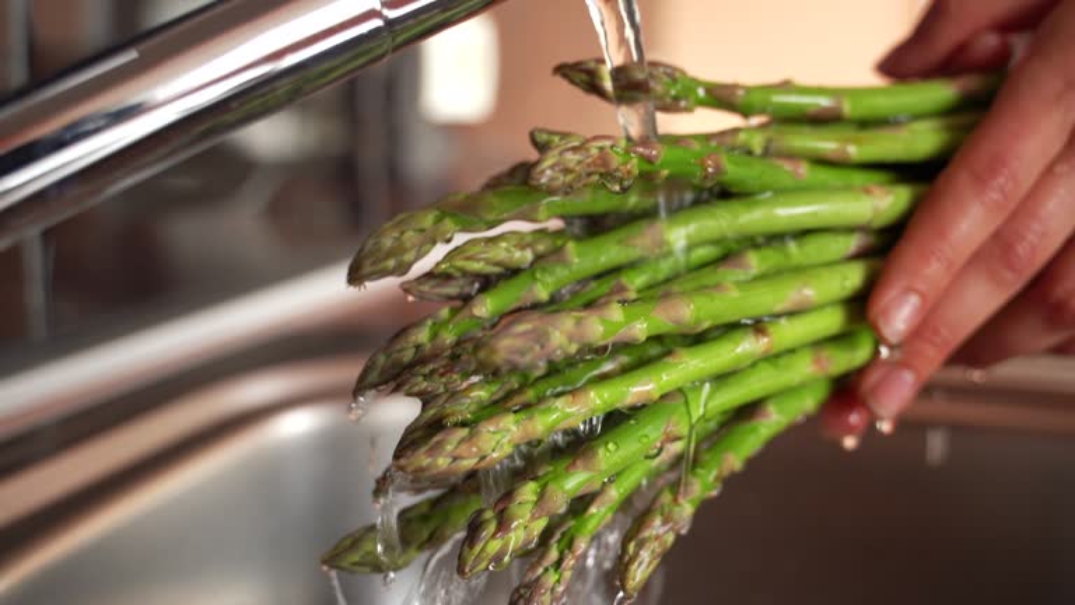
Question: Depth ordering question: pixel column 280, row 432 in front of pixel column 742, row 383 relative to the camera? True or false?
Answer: false

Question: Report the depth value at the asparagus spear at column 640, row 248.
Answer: ~44.9 cm

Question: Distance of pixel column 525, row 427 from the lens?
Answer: ~41.3 cm

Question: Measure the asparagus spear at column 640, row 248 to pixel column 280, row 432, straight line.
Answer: ~19.5 cm

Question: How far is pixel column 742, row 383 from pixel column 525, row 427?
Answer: ~7.8 cm

